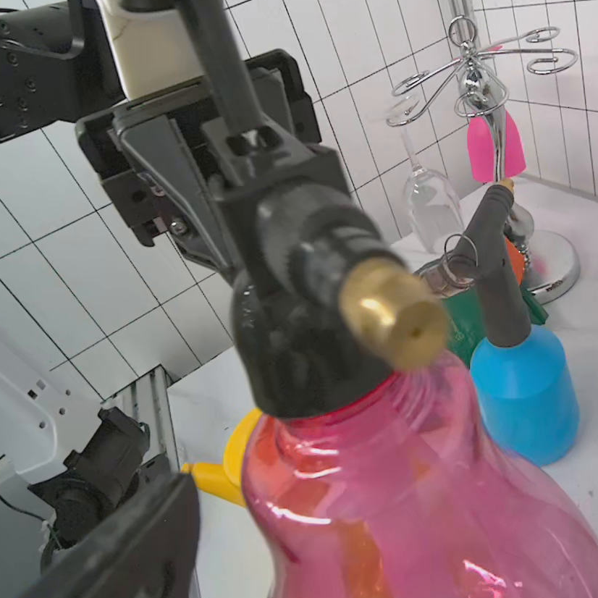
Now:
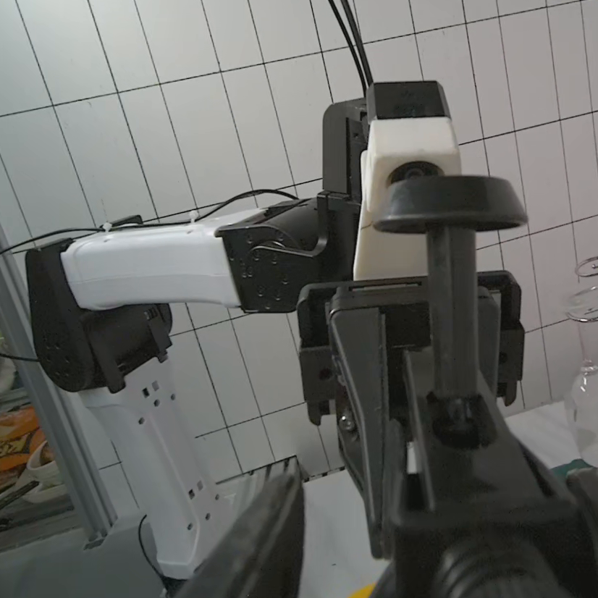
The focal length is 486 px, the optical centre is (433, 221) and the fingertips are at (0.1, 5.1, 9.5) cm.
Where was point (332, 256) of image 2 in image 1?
[92, 68]
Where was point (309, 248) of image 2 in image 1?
[60, 51]
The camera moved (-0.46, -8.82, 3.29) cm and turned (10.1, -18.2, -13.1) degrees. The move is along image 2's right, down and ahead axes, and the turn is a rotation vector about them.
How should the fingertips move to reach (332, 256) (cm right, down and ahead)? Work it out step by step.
Same point in image 1: (92, 68)
Lens distortion: small, but non-square pixels can throw off triangulation
Depth by eye ≈ 31.8 cm
Right of the camera = (x − centre x) × depth / focal length = (332 − 433) × 31.8 / 486 = -6.6 cm
Down from the camera = (y − centre y) × depth / focal length = (256 − 221) × 31.8 / 486 = 2.3 cm
From the fingertips = (right, down, depth) − fingertips = (-6.6, 2.3, 31.8) − (0.1, 5.1, 9.5) = (-6.7, -2.8, 22.3) cm
Is that point where the fingertips would close? no
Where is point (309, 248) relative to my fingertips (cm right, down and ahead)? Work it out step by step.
Same point in image 1: (60, 51)
Lens distortion: small, but non-square pixels can throw off triangulation
Depth by eye ≈ 33.2 cm
Right of the camera ≈ -8.4 cm
Down from the camera ≈ 1.7 cm
From the fingertips = (right, down, depth) − fingertips = (-8.4, 1.7, 33.2) − (0.1, 5.1, 9.5) = (-8.5, -3.4, 23.7) cm
Is that point where the fingertips would close? no
